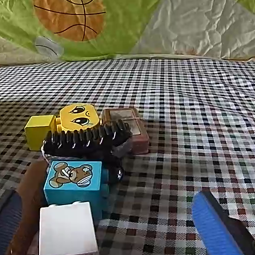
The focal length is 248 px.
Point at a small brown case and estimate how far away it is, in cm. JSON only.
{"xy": [141, 141], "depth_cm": 23.4}
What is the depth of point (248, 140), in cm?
24.2
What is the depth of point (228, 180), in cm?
19.3
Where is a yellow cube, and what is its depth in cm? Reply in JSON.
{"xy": [39, 130], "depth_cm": 24.3}
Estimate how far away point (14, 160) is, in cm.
23.9
